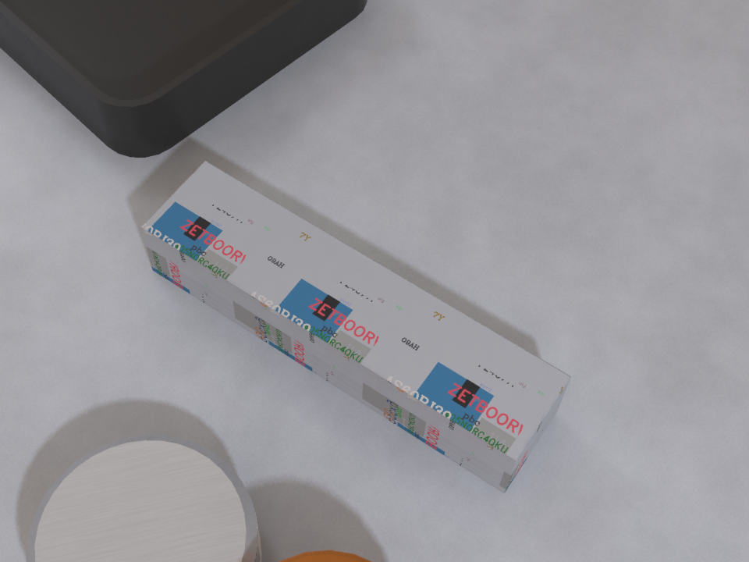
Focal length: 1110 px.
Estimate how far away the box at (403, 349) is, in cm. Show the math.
Actual size: about 18.9 cm
Endpoints: (167, 200), (540, 436)
Size in pixels = sqrt((540 - 167)^2 + (436 - 200)^2) = 441 px
Depth = focal length * actual size / size in pixels = 1110 * 18.9 / 441 = 47.6 cm
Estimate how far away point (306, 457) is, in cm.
46.5
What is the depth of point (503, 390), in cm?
44.2
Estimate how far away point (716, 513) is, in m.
0.46
